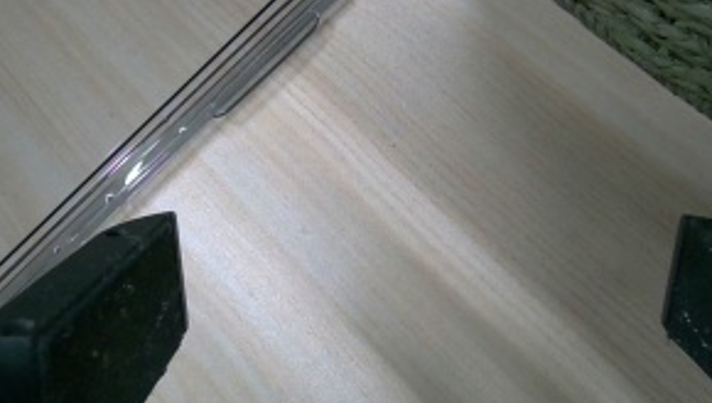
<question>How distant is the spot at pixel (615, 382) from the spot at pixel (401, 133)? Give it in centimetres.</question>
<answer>8.1cm.</answer>
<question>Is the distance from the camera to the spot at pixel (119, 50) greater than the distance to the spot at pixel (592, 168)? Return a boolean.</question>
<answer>True</answer>
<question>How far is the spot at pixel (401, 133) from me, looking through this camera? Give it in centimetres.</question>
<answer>14.6cm.</answer>
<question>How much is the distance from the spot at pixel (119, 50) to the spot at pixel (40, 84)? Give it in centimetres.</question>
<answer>3.1cm.</answer>
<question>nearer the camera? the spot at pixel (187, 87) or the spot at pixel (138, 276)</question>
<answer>The spot at pixel (138, 276).</answer>
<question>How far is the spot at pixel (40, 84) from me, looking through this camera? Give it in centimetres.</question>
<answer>18.1cm.</answer>
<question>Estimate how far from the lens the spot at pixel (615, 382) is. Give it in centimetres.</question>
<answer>12.1cm.</answer>
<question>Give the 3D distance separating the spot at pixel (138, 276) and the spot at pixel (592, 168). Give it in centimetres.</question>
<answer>10.7cm.</answer>
